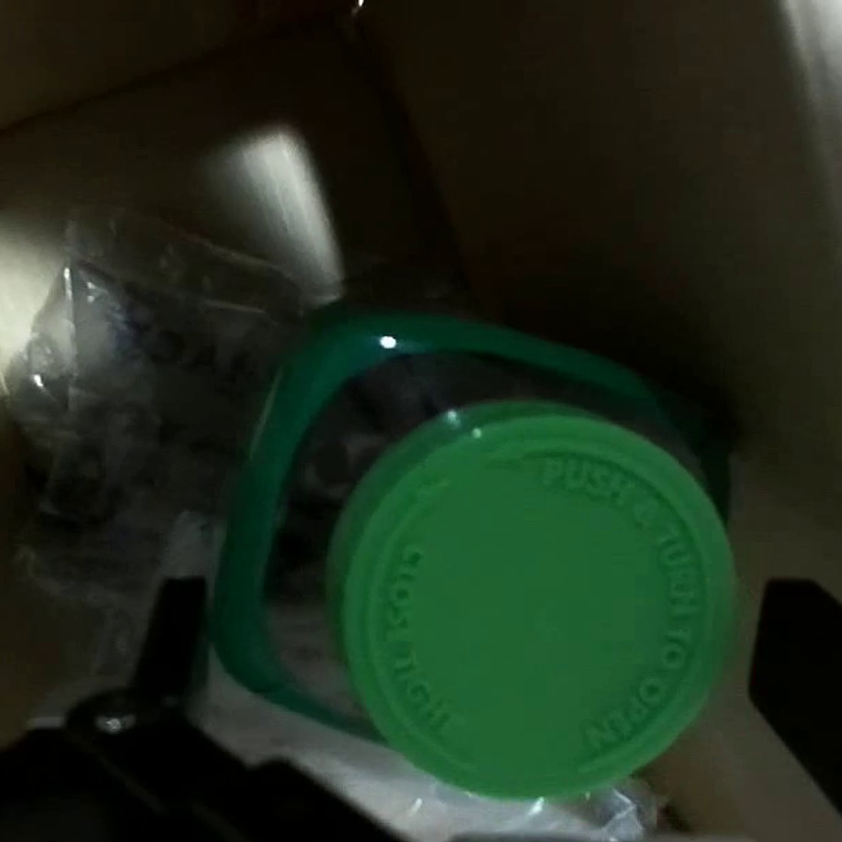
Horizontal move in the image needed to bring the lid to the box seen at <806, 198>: right.
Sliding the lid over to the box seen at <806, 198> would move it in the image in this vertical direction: up.
